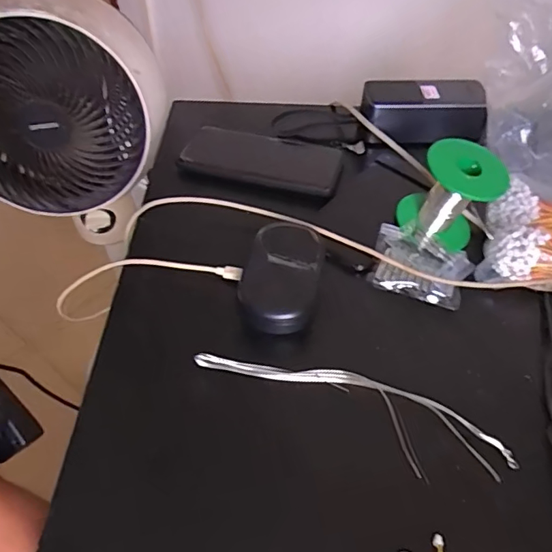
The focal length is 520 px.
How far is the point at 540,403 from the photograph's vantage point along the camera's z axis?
36.5 cm

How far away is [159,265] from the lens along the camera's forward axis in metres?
0.43

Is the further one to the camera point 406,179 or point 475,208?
point 406,179

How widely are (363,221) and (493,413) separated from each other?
0.22 metres

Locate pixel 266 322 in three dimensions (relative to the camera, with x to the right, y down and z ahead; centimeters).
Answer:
(-0.7, 3.4, 38.2)

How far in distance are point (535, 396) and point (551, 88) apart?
32.6cm

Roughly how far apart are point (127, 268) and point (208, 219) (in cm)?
9.1

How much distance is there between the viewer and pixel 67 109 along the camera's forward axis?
55.4 centimetres

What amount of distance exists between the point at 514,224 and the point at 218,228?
262mm

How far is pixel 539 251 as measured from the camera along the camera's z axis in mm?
409

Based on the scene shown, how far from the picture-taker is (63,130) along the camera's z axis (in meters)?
0.57

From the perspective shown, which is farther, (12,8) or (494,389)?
(12,8)

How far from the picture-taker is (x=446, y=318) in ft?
1.36

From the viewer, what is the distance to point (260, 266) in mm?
413

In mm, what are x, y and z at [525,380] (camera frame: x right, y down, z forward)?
(182, 76, 377)

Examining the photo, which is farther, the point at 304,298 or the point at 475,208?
the point at 475,208

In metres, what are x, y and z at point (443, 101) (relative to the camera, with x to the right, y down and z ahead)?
(0.172, -0.178, 0.530)

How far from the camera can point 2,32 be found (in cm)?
49.8

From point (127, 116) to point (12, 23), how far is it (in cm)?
13.4

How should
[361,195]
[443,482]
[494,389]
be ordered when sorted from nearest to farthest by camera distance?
1. [443,482]
2. [494,389]
3. [361,195]

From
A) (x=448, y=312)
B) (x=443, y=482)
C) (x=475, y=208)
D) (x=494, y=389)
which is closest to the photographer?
(x=443, y=482)

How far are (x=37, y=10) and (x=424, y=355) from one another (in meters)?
0.47

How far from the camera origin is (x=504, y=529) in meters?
0.31
